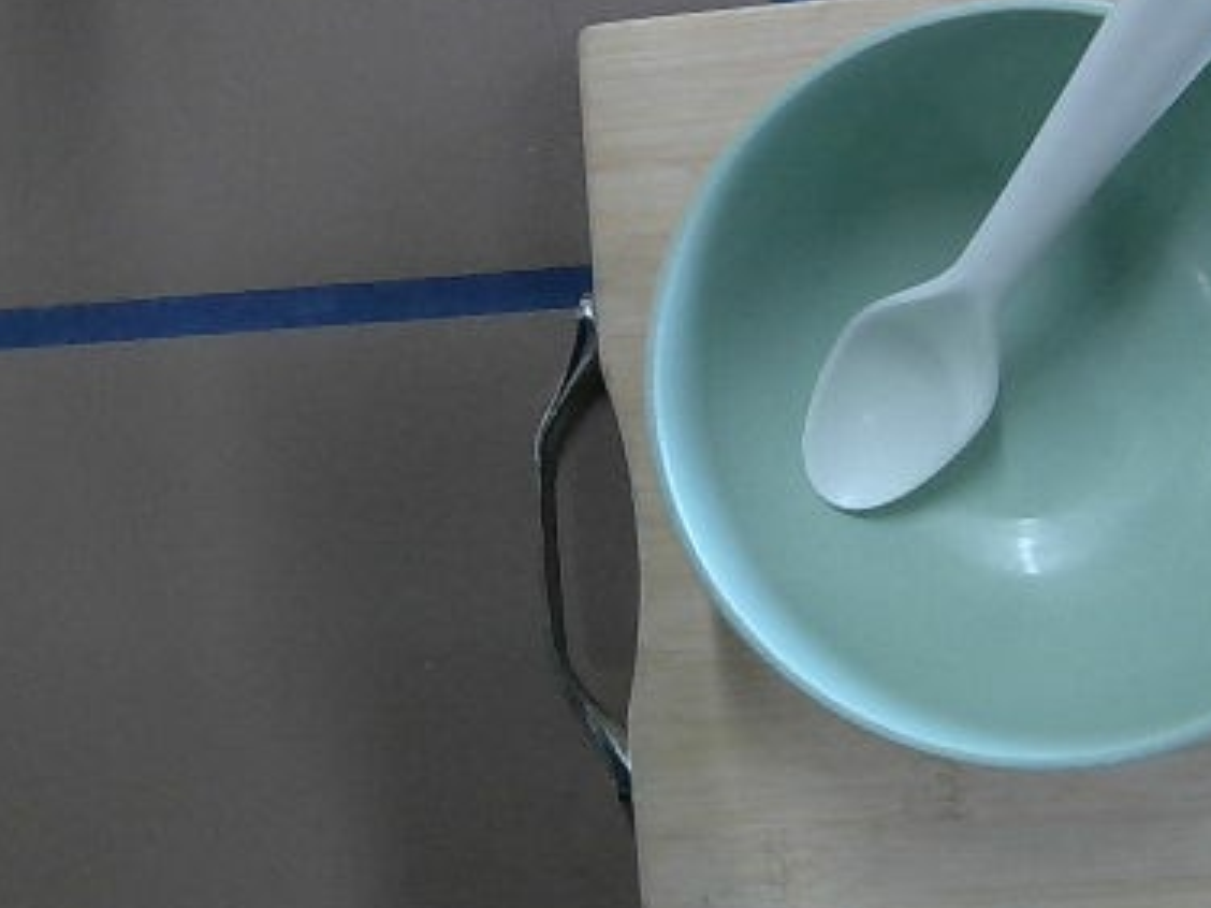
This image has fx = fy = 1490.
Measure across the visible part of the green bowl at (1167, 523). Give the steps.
Real size: about 13.6 cm
Edge pixels: (1040, 1), (1040, 764)
Size in pixels = 764 - 1 = 763 px
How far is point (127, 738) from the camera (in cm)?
36.5
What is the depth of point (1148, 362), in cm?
30.9
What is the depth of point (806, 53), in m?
0.342
